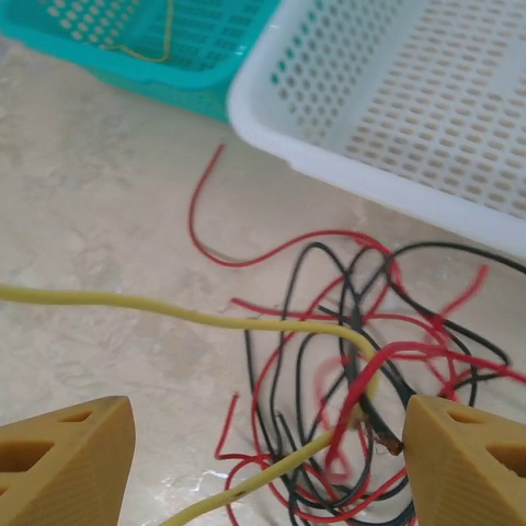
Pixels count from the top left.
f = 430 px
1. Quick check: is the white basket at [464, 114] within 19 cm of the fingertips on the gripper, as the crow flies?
no
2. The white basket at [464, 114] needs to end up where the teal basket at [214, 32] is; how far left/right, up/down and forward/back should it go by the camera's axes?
left: 20.1 cm; up: 11.8 cm; forward: 10.6 cm
